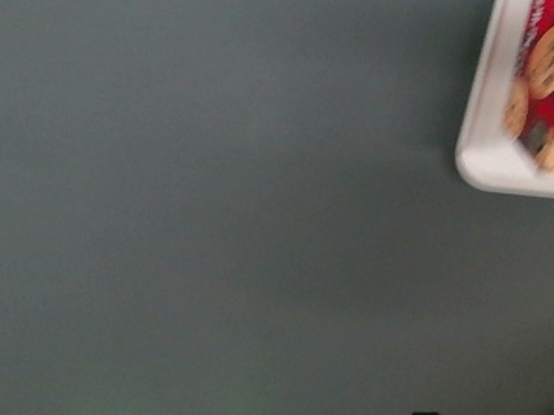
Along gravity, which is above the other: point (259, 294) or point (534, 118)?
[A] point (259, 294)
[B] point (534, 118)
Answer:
B
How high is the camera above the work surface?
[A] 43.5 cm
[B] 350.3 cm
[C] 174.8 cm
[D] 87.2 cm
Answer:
A
